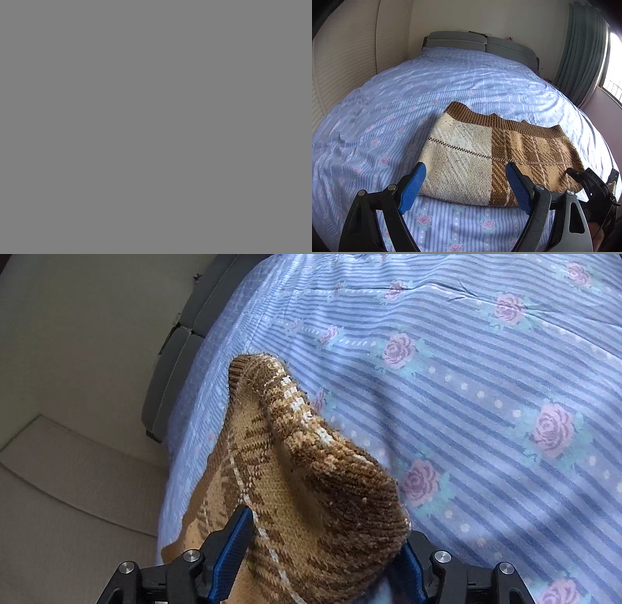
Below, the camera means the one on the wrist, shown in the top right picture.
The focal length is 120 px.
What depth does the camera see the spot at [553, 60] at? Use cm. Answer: 155.5 cm.
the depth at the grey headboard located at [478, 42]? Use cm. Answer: 140.1 cm.
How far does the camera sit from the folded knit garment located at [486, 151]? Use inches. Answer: 8.7 in.
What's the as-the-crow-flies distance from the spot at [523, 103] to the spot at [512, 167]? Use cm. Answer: 42.0 cm.
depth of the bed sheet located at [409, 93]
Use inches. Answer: 15.2 in.
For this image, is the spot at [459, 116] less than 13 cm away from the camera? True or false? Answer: False.
